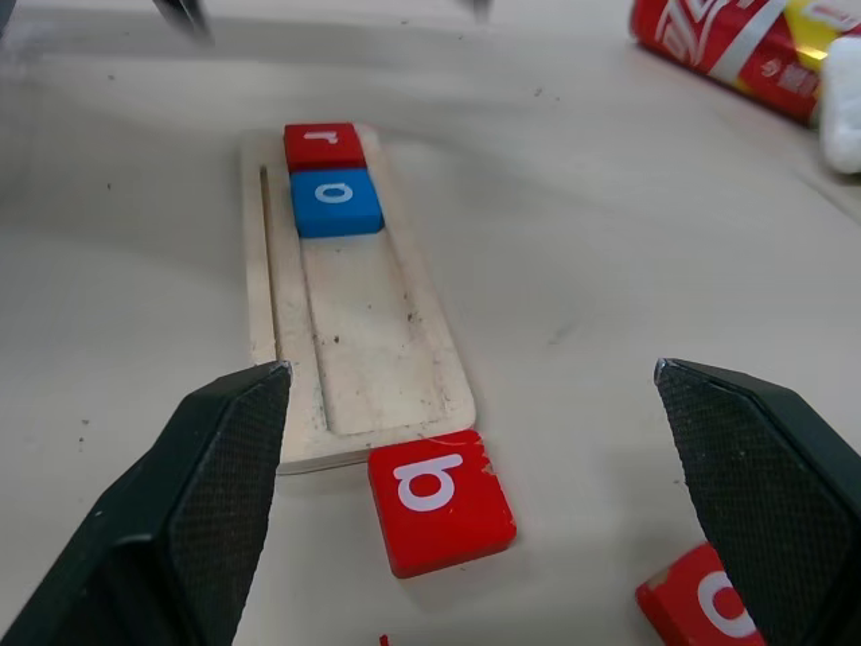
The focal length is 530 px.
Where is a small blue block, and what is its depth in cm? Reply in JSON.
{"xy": [337, 202], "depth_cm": 19.4}
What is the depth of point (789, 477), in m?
0.066
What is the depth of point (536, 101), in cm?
29.1
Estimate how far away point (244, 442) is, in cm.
7.7
